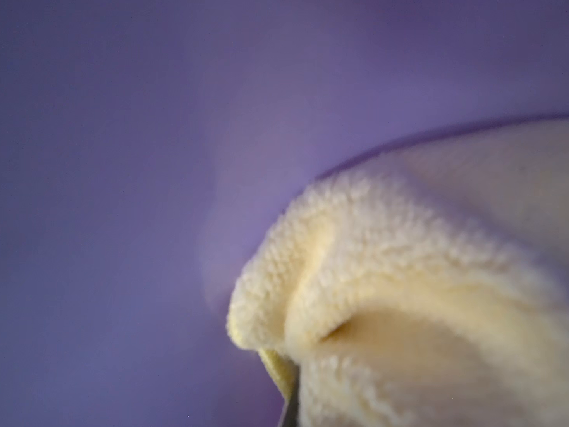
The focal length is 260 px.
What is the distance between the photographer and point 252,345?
0.080 meters

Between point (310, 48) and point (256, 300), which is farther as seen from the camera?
point (256, 300)

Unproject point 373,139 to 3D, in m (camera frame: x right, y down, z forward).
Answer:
(0.021, -0.016, 0.059)

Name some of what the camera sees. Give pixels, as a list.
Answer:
- cloth [428, 307]

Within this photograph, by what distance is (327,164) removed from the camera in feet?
0.203

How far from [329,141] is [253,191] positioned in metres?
0.022

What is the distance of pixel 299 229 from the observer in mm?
65

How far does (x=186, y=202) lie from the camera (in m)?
0.071

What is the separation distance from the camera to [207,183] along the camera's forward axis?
0.068 meters

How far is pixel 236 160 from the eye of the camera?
0.065m

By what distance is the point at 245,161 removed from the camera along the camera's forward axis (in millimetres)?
64

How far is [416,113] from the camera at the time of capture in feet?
0.184

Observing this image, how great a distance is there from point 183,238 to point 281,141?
3.7 cm

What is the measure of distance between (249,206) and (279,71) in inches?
1.19

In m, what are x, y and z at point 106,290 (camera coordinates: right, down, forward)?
(-0.050, 0.021, 0.082)
